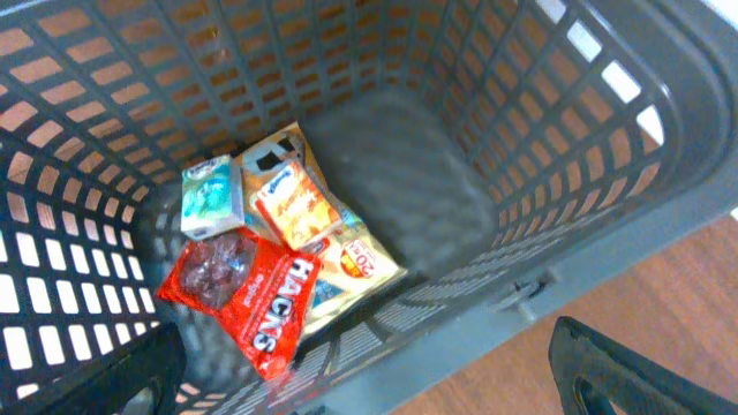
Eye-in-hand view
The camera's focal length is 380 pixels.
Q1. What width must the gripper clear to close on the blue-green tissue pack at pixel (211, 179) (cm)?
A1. Approximately 5.4 centimeters

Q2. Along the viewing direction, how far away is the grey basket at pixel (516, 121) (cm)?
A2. Approximately 32.3 centimeters

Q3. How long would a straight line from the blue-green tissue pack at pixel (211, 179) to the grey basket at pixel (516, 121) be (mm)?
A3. Approximately 281 millimeters

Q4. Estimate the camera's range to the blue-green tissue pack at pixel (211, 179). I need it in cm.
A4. Approximately 35.2 centimeters

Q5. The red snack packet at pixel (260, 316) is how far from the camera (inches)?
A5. Approximately 13.0 inches

